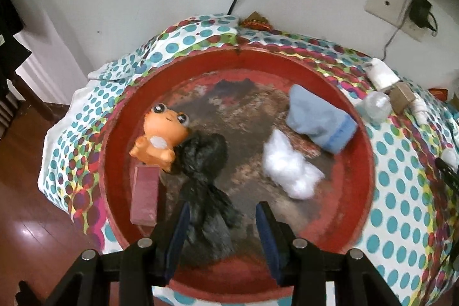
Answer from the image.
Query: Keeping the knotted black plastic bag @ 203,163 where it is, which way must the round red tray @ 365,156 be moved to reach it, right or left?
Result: Left
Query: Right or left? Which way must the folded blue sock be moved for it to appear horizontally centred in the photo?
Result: Left
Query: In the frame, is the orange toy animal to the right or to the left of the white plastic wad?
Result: Left
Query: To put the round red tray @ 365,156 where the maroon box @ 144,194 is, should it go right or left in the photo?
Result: Left
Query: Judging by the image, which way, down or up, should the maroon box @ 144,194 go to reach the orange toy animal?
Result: Up
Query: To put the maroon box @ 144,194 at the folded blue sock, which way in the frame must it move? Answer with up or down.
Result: Up
